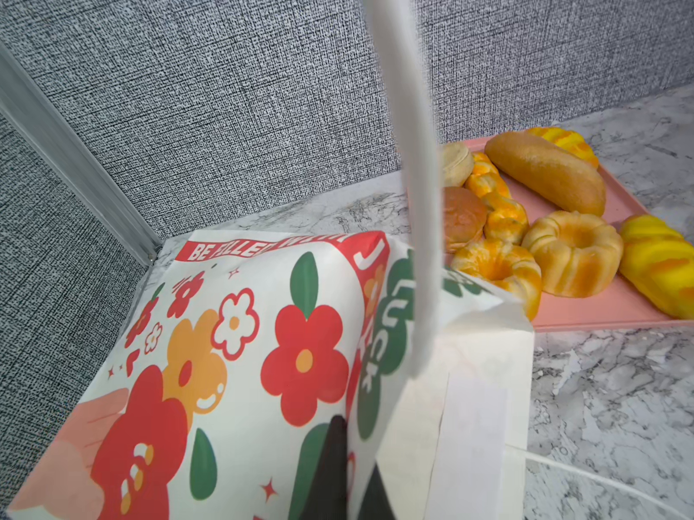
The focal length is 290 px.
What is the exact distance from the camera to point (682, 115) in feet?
1.572

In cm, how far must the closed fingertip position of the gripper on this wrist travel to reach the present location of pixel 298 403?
2.5

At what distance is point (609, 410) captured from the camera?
9.17 inches

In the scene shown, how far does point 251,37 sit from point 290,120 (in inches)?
4.69

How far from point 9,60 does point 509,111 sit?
0.773 metres

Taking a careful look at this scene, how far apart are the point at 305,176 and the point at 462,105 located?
0.314 metres

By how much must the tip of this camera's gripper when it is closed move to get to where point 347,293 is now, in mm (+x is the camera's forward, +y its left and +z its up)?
(30, -2, 40)

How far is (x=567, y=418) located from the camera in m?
0.234

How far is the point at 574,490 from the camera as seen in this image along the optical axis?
20.5cm

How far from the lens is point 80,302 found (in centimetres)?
43.6

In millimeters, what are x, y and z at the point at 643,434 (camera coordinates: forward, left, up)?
(218, -225, -124)

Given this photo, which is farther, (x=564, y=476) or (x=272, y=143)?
(x=272, y=143)

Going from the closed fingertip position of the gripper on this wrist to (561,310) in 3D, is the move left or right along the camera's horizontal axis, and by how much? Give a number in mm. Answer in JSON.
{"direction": "right", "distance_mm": 221}

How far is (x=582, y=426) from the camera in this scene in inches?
9.01

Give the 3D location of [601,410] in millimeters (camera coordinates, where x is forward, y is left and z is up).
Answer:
(234, -207, -115)

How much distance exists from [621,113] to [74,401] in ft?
3.157

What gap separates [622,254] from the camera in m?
0.298

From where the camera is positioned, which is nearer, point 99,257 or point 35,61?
point 35,61

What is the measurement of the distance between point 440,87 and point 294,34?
25.6cm

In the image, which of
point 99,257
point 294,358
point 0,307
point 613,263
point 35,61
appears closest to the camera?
point 294,358

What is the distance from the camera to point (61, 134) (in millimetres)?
442

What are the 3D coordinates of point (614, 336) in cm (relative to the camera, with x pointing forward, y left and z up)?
(27.1, -25.0, -6.7)

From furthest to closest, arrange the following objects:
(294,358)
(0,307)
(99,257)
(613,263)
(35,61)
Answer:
(99,257), (35,61), (0,307), (613,263), (294,358)

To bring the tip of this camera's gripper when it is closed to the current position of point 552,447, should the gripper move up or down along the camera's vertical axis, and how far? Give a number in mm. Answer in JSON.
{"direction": "down", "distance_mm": 84}

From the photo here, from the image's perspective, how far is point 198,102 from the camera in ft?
1.544

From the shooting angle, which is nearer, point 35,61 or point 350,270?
point 350,270

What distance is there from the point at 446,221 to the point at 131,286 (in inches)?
22.23
